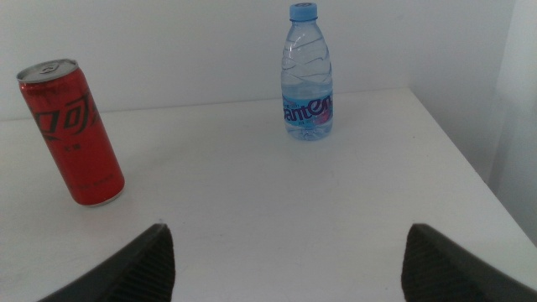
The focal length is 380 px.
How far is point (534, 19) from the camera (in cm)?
51.3
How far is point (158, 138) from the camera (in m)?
0.544
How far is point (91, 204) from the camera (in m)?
0.413
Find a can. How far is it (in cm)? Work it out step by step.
Position in the image: (75, 133)
Edges: (42, 63), (109, 201)
Apparent span = √((109 − 42)² + (201 − 63)²) = 153 px
True span ≈ 15.4 cm
Distance from the camera = focal length × true span ÷ apparent span = 380 × 15.4 ÷ 153 = 38.2 cm
